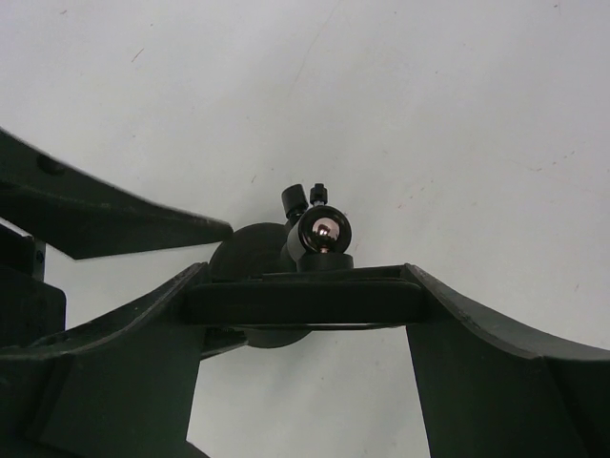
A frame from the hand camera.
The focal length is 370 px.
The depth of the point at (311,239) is 18 centimetres.
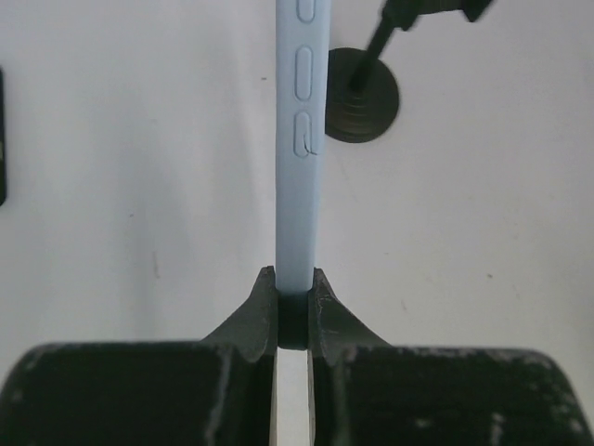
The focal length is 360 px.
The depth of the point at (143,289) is 32 centimetres.
